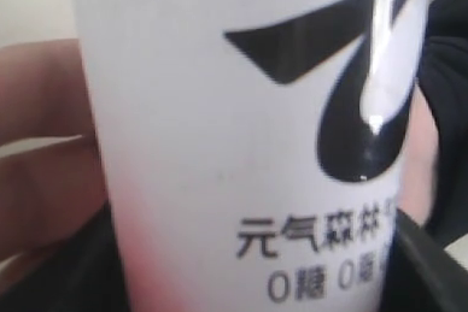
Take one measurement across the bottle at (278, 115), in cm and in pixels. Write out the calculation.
True size ≈ 4.4 cm
Endpoints: (95, 115), (408, 115)
Size in the image = 408 - 95 = 313 px
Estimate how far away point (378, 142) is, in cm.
8.0
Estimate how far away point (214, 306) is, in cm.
8.3
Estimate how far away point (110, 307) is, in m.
0.097
